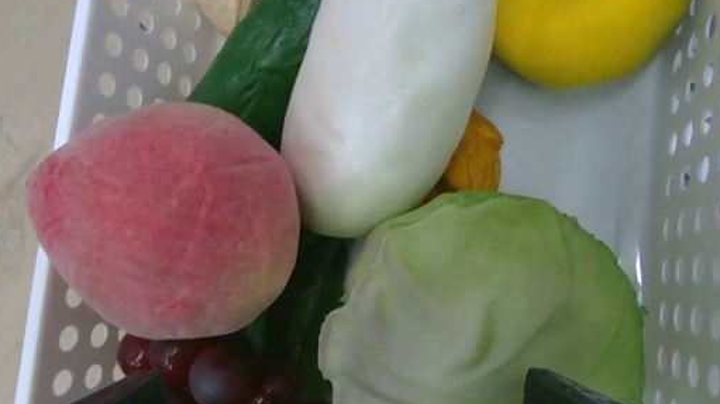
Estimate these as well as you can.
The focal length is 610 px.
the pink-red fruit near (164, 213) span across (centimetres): 6.9
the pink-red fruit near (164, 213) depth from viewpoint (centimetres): 15.5
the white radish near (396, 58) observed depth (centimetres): 17.5
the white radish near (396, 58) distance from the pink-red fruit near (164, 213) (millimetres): 77
